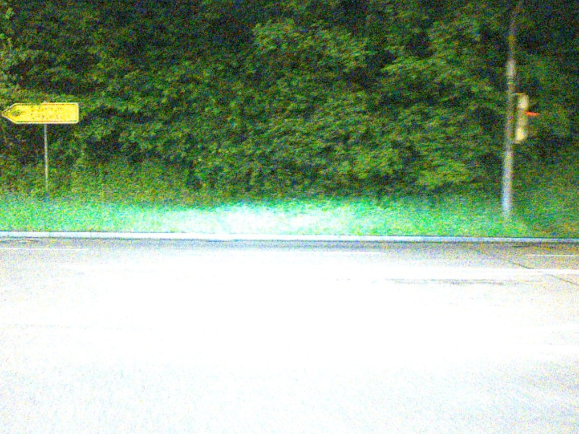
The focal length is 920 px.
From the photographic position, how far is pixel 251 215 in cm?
2255

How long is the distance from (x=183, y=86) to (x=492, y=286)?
13.5 m

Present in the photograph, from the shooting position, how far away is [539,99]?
2622 centimetres

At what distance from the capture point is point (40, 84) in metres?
25.5

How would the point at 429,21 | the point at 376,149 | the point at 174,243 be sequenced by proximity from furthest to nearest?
1. the point at 429,21
2. the point at 376,149
3. the point at 174,243

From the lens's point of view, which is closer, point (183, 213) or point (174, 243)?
point (174, 243)

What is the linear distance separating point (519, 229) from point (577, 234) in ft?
4.71

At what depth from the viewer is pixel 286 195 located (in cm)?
2448

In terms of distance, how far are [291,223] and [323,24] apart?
18.2 ft

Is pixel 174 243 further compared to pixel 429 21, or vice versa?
pixel 429 21

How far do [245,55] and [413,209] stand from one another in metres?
6.35

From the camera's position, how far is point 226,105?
84.7 feet

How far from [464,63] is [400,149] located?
2654 millimetres

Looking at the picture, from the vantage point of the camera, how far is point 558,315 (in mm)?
10733

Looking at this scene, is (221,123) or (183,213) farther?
(221,123)

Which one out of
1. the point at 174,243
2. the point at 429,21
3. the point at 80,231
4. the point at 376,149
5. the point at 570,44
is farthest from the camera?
the point at 570,44

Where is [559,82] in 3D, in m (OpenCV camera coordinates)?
(7.54, -3.58, 25.82)

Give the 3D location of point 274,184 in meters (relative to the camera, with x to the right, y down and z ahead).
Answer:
(-0.42, -0.83, 24.52)

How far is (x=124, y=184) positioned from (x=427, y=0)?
9.94m

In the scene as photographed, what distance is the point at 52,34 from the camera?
2439cm

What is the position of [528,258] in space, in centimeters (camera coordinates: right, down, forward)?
(458, 75, 1787)

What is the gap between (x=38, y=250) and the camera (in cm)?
1851

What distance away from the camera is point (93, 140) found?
24.8m
